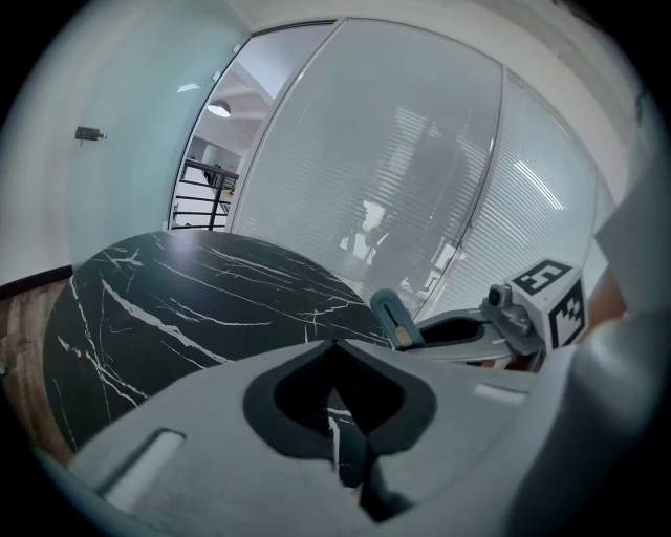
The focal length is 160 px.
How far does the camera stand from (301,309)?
1.270ft

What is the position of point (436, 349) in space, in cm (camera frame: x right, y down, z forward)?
(9.3, 7.6, 11.8)

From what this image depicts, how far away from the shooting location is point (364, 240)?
0.696 m

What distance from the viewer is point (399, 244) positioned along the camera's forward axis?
2.183 ft

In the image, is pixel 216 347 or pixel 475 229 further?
pixel 475 229

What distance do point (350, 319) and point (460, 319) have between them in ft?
1.067

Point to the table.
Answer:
[188,305]

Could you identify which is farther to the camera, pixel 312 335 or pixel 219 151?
pixel 219 151

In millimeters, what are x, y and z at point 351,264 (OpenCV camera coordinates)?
(82, -4, 731)

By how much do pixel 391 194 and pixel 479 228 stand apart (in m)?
0.444

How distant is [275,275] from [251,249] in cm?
18.7

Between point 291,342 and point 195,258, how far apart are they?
1.171 ft

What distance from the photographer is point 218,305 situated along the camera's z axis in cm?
27.3

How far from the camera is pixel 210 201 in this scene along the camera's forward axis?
1790mm

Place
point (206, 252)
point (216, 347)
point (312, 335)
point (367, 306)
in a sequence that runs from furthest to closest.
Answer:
point (367, 306) > point (206, 252) > point (312, 335) > point (216, 347)

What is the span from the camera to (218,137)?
245.5 cm

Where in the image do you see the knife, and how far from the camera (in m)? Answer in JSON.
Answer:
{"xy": [396, 318], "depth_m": 0.141}

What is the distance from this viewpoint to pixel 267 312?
0.328 m

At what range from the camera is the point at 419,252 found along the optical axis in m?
0.652
